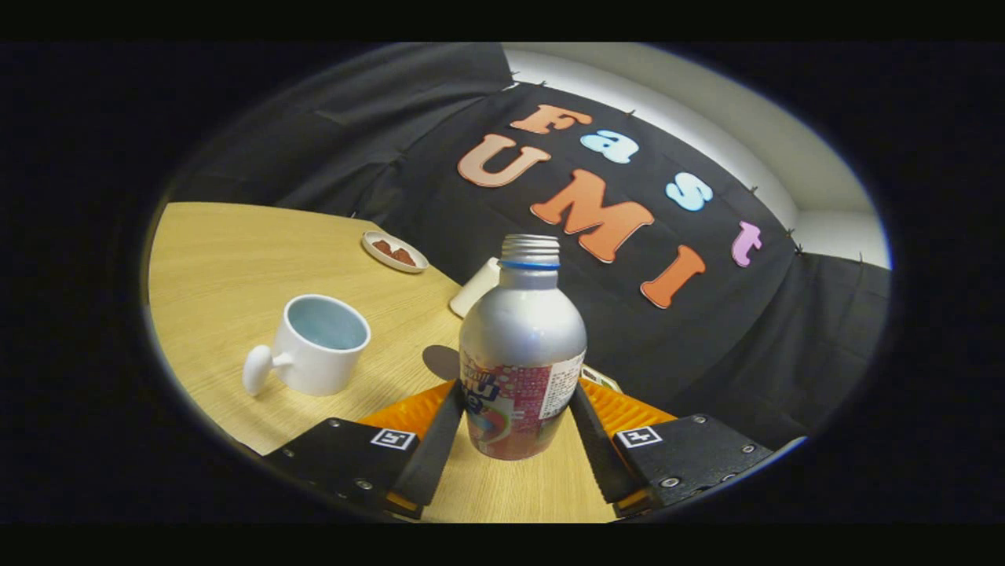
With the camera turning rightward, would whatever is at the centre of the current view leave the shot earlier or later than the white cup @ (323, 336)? later
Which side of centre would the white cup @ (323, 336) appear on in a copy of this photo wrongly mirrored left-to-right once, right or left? right
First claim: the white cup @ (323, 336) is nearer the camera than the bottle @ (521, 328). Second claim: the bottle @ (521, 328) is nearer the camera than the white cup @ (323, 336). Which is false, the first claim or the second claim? the first claim
